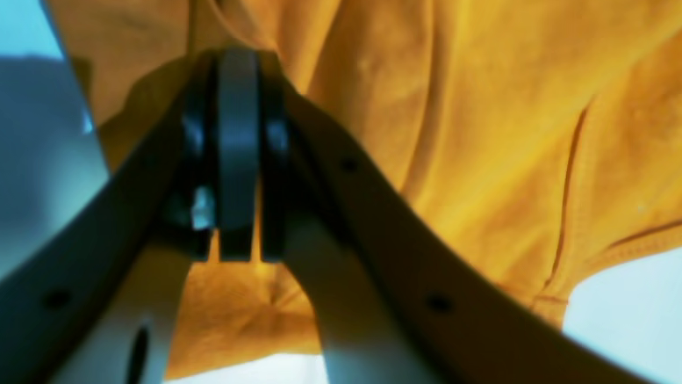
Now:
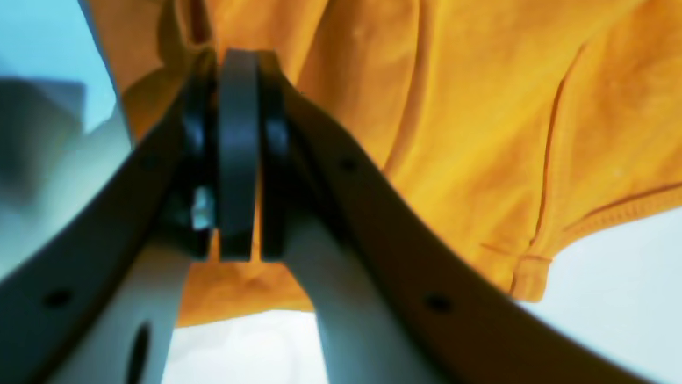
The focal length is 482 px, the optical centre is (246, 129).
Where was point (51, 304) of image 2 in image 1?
on the gripper
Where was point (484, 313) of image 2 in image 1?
on the gripper
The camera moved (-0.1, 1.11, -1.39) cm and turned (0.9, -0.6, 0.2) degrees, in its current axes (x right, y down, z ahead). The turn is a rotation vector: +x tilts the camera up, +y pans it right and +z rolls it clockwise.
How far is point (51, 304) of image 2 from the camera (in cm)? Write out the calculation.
In image 1: it moves with the camera, so can't triangulate
Depth ≈ 5.8 cm
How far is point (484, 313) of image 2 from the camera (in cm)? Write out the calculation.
In image 1: it moves with the camera, so can't triangulate
Depth ≈ 5.6 cm
